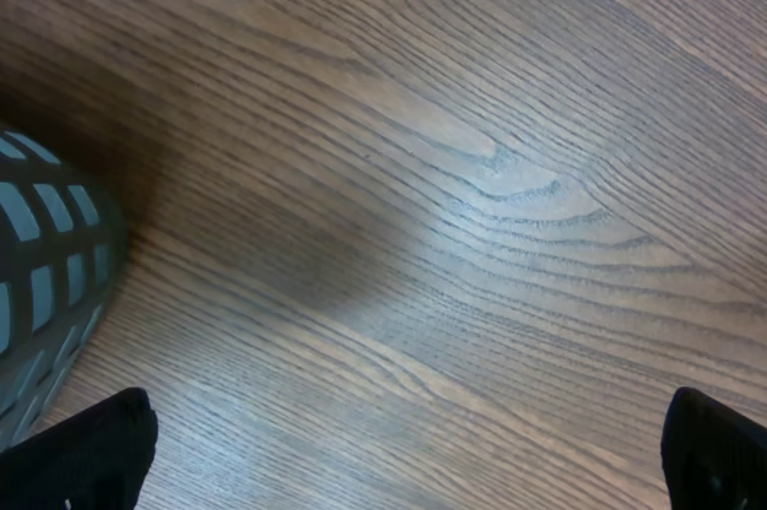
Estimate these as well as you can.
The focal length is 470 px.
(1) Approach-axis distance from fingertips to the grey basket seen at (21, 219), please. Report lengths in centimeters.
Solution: 5.6
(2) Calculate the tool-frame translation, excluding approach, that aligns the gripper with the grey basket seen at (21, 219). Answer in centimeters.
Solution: left by 10.6; up by 2.0
